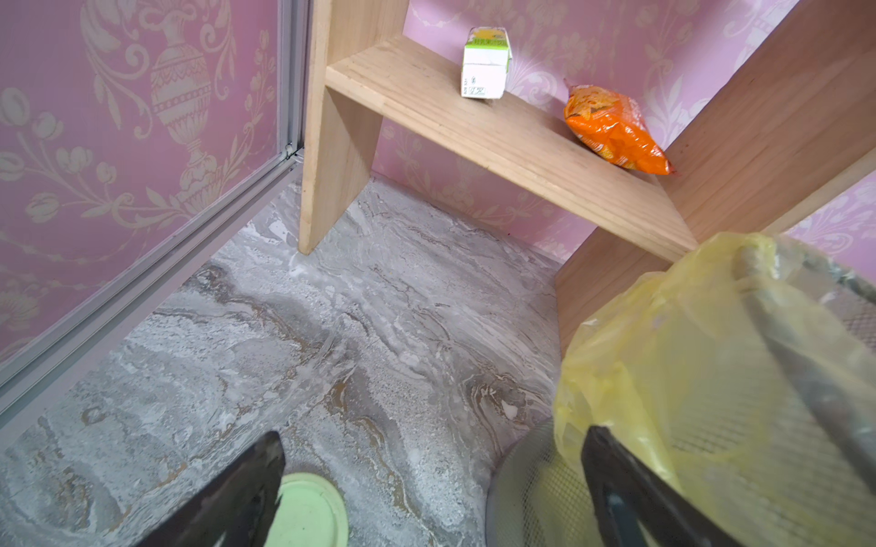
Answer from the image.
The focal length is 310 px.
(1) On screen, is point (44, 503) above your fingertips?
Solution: no
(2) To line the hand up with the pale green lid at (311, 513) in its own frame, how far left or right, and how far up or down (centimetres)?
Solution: 9.6 cm to the left, 18.0 cm down
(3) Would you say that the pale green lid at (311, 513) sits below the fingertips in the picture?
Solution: yes
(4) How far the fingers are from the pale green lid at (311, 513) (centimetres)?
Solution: 21.5 cm
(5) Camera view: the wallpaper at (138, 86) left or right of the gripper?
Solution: left
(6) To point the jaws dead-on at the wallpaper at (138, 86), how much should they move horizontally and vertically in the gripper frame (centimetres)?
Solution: 27.8 cm to the left, 10.1 cm up
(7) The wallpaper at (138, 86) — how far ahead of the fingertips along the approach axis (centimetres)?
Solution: 26.7 cm
